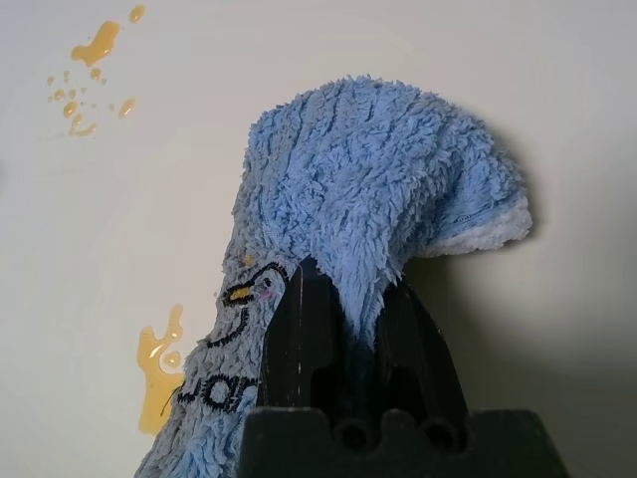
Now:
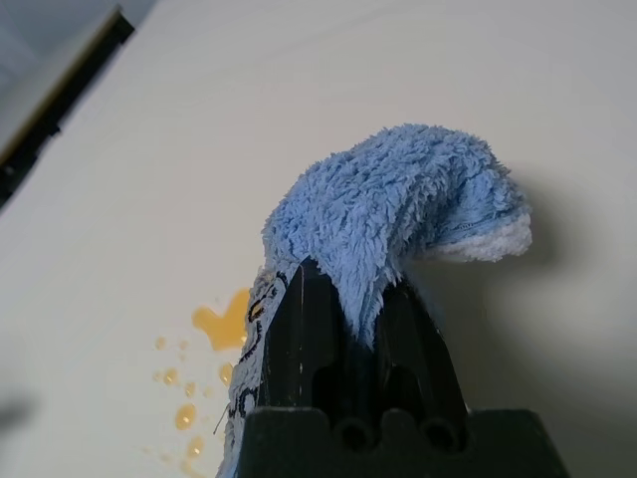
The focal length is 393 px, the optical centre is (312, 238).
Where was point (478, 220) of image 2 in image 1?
moved
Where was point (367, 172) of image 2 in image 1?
moved
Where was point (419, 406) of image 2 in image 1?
on the gripper
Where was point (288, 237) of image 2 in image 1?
moved
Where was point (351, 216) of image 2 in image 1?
moved
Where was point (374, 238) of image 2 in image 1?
moved
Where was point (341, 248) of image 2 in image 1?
moved
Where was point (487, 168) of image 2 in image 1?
moved
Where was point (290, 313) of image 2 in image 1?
on the gripper
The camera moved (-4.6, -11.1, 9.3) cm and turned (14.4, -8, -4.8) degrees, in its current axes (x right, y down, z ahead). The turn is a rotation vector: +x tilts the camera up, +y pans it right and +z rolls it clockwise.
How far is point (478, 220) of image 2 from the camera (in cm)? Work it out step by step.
Match in image 1: it moved, so can't triangulate
Depth ≈ 11.0 cm
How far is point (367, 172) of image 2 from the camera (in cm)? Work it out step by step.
Match in image 1: it moved, so can't triangulate
Depth ≈ 10.4 cm
